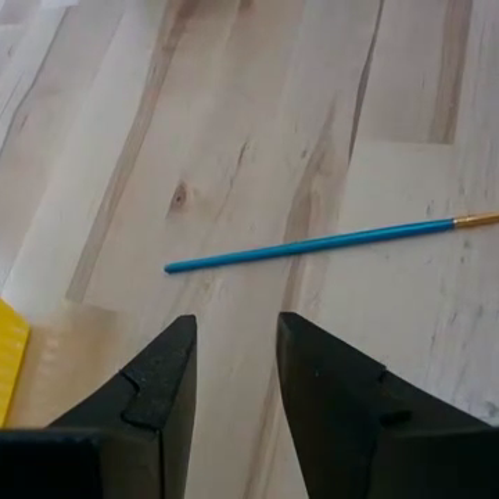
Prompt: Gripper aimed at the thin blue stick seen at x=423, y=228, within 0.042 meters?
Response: nope

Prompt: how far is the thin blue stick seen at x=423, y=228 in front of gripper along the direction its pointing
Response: Along where the gripper points, the separation between its tips and the thin blue stick seen at x=423, y=228 is 3.5 inches.

